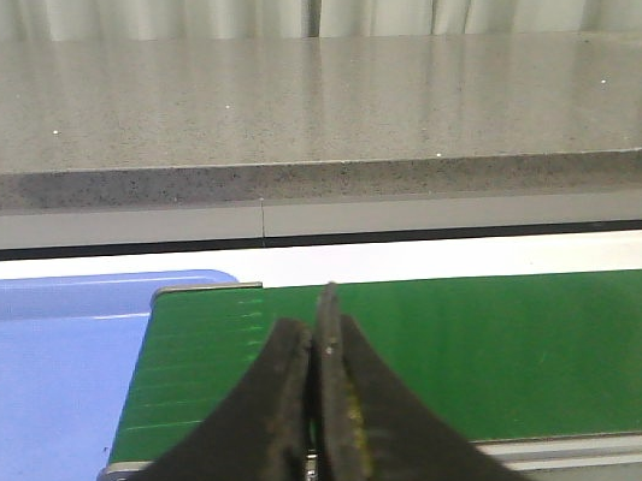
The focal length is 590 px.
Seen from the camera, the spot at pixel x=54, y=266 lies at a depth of 58.1 centimeters.
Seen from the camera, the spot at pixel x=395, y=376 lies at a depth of 8.9 centimeters.
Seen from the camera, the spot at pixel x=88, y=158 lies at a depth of 58.2 centimeters.
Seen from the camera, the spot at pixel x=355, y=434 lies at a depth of 7.2 centimeters.
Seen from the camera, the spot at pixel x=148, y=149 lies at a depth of 60.3 centimeters.
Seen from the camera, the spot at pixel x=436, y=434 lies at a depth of 7.2 centimeters.
